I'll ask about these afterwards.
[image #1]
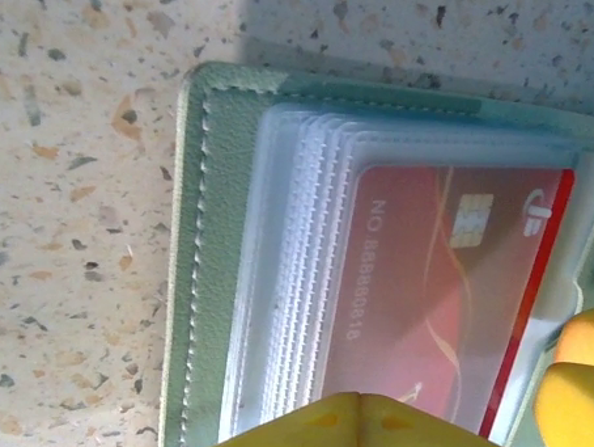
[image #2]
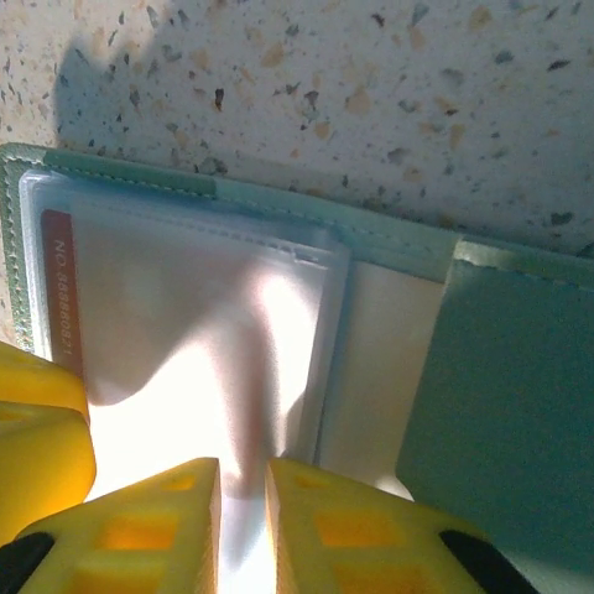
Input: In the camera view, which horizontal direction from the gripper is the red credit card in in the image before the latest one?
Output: Right
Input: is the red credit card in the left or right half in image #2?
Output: Left
